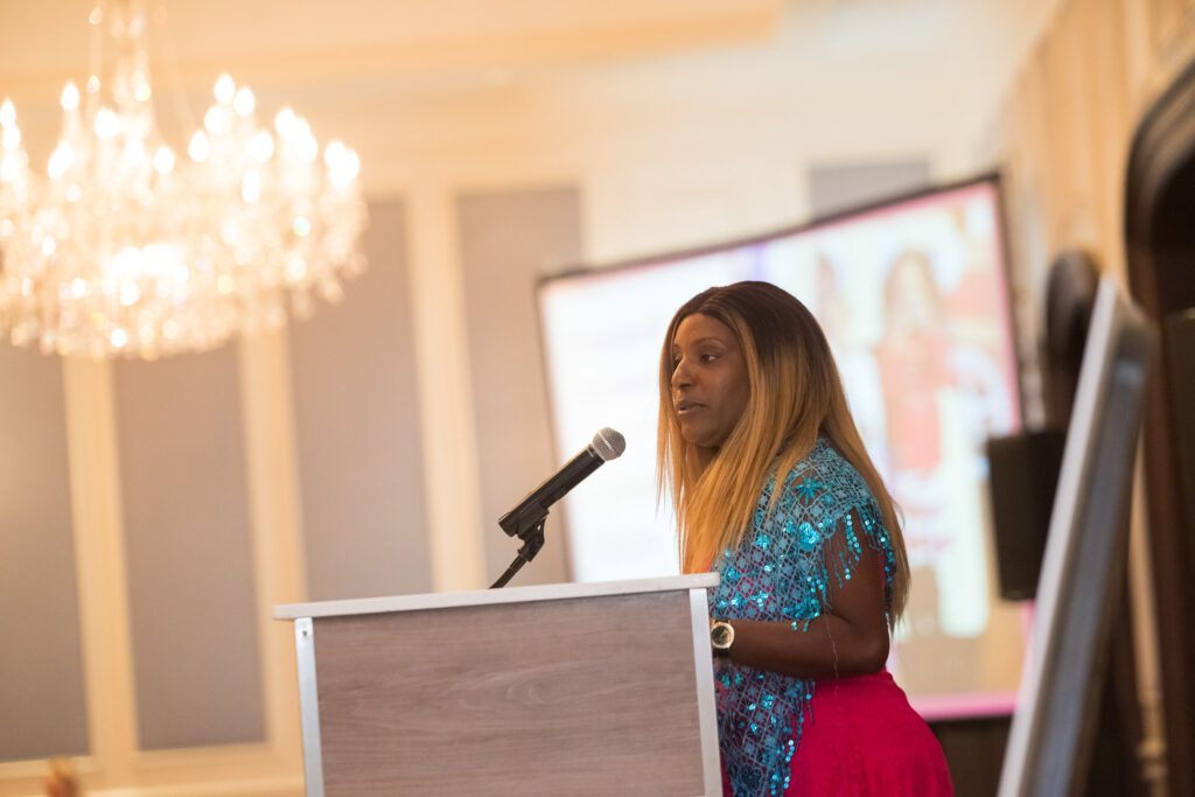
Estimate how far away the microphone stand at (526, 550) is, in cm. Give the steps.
Edges: (547, 514), (498, 589)
Physical size across the view ~ 13.3 cm
Apparent size = sqrt((547 - 498)**2 + (589 - 514)**2) = 90 px
Focal length ~ 2850 px
Depth = focal length * physical size / apparent size = 2850 * 13.3 / 90 = 421.2 cm
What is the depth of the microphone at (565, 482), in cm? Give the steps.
Edges: (507, 535), (620, 432)
Physical size across the view ~ 22.5 cm
Apparent size = sqrt((620 - 507)**2 + (535 - 432)**2) = 153 px
Depth = focal length * physical size / apparent size = 2850 * 22.5 / 153 = 419.1 cm
